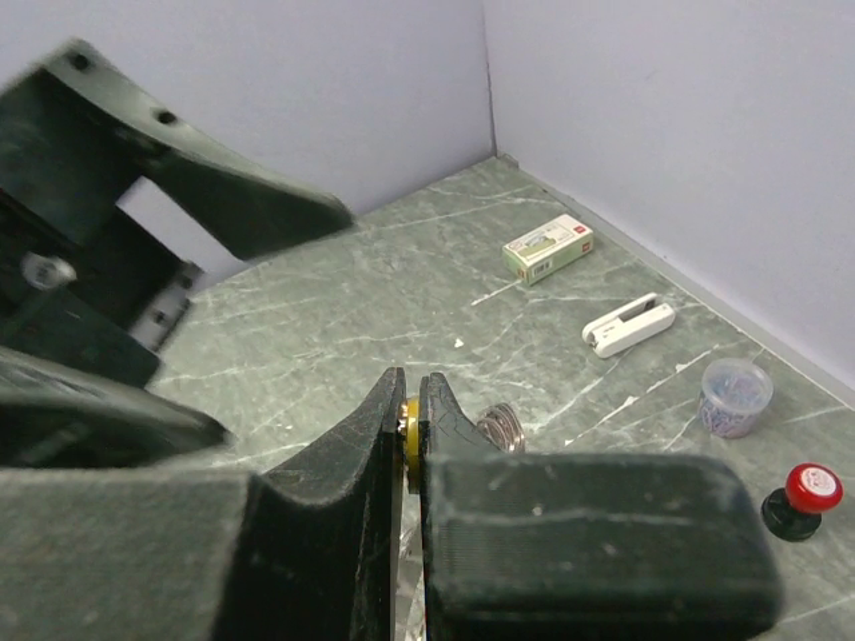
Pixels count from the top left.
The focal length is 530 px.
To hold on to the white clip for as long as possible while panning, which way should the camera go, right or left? Right.
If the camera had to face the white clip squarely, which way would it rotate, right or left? Right.
